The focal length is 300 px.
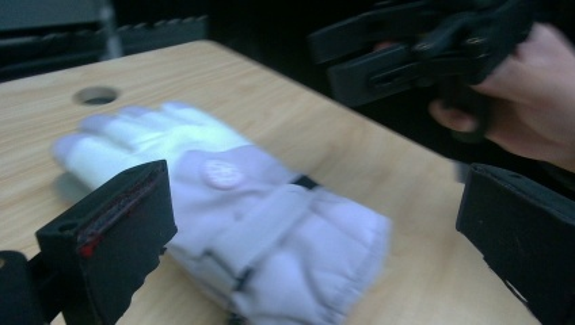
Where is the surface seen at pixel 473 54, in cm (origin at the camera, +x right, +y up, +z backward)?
(8.8, 5.1, -13.8)

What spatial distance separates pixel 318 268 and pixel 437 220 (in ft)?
0.680

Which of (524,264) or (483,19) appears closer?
(524,264)

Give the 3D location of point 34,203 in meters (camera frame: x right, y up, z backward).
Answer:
(-0.210, -0.034, -0.242)

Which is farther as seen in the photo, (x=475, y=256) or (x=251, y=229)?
(x=475, y=256)

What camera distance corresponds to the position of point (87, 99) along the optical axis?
0.371m

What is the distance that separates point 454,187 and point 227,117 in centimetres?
29.5

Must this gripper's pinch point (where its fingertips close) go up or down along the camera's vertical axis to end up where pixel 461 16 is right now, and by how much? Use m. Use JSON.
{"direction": "up", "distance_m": 0.084}

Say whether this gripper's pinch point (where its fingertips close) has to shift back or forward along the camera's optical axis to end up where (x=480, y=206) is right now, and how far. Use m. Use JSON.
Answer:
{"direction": "back", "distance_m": 0.032}

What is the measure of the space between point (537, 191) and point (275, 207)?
0.132m

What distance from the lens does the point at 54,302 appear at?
5.5 cm

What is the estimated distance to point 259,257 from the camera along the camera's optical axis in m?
0.158

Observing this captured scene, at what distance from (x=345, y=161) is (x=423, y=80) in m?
0.204

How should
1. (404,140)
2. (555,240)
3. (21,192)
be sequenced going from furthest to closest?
(404,140), (21,192), (555,240)

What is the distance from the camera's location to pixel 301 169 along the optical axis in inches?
13.03

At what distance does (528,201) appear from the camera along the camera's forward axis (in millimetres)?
68

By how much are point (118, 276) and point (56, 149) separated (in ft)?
0.692

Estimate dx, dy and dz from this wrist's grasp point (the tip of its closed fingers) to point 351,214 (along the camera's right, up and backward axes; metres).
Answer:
(0.029, -0.024, -0.062)

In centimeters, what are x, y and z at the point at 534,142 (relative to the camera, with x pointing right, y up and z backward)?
(16.9, 1.4, -20.0)

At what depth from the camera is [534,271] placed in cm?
6.7

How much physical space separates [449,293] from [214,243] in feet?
0.667

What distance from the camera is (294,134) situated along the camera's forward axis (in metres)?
0.380

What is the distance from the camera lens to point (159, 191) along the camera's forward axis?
0.255 feet

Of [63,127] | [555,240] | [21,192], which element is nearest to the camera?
[555,240]

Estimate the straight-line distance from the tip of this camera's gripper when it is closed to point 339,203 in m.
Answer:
0.076

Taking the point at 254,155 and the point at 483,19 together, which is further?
the point at 254,155

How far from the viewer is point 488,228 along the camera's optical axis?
0.079 m
